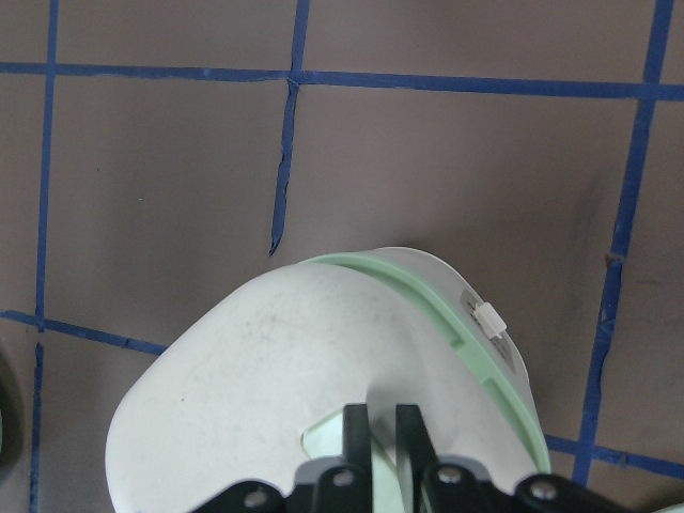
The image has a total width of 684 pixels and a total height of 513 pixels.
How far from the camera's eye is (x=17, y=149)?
470mm

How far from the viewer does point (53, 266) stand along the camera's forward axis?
46.7 cm

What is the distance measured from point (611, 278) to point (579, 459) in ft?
0.412

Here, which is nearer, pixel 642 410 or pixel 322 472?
pixel 322 472

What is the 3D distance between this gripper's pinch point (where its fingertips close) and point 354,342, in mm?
34

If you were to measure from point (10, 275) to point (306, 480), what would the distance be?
1.608 ft

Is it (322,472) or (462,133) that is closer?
(322,472)

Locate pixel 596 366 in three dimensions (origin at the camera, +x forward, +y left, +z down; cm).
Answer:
(32.8, -16.5, 7.5)

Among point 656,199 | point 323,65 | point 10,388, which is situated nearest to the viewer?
point 656,199

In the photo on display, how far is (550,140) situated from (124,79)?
0.350 metres

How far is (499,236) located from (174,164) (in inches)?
10.62

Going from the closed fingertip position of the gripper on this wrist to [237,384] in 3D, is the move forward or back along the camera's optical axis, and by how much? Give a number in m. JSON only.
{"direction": "forward", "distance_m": 0.026}

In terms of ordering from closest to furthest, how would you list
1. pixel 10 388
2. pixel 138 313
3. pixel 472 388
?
pixel 472 388
pixel 138 313
pixel 10 388

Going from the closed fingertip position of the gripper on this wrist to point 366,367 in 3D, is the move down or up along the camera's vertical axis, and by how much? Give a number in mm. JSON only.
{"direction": "up", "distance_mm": 20}

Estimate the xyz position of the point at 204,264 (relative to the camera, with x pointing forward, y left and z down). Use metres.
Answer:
(0.416, 0.121, 0.010)

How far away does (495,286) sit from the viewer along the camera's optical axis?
34.4 cm

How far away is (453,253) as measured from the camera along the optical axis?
0.351 m

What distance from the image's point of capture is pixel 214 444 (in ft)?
0.600

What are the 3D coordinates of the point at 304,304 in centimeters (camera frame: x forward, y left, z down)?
(18.9, 1.7, 1.9)

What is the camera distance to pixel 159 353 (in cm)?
43.8

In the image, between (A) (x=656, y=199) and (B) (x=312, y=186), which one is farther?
(B) (x=312, y=186)

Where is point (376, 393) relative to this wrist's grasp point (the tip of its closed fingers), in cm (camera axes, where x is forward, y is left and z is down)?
(1.0, 0.1, -1.2)

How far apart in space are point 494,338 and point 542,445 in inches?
2.69

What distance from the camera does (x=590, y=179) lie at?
1.050 feet

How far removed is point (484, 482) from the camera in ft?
0.391

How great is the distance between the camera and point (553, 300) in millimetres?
333

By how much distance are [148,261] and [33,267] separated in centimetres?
13.5
